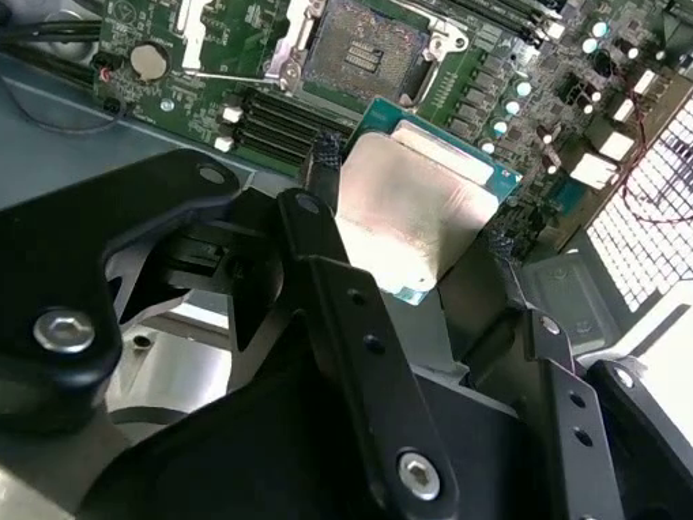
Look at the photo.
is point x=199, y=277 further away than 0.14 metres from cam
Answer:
no
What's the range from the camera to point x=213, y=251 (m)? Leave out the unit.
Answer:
0.106
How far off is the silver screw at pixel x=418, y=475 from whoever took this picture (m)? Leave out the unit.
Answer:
0.064
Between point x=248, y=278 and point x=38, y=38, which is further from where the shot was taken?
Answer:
point x=38, y=38
